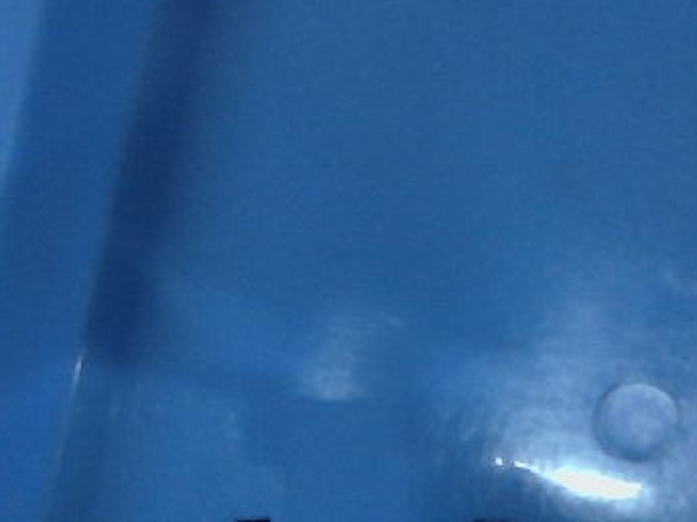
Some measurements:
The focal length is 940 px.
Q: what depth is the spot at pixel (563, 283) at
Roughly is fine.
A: about 17 centimetres
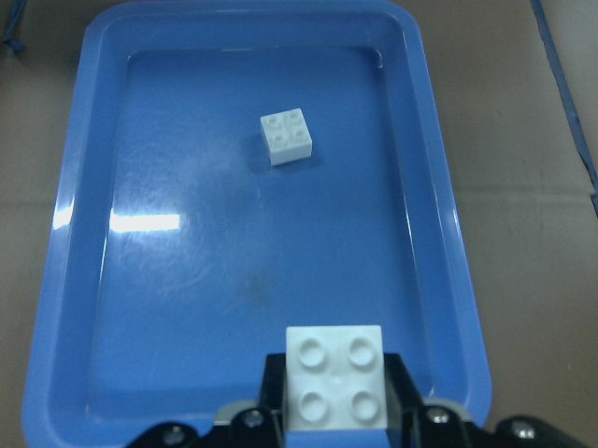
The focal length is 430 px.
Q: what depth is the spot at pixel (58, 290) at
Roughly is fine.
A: about 26 centimetres
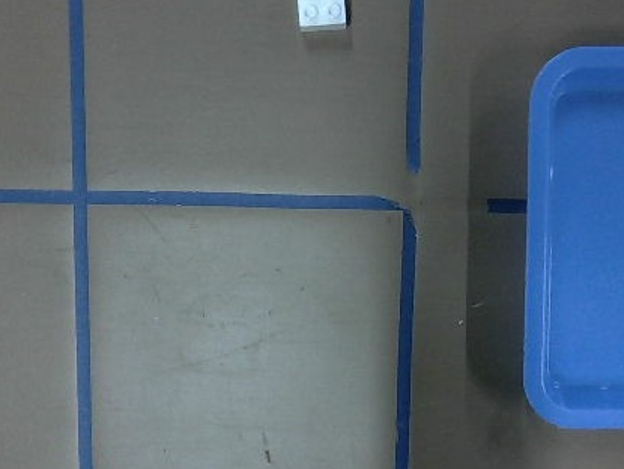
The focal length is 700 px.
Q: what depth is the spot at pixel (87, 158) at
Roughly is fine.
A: about 52 centimetres
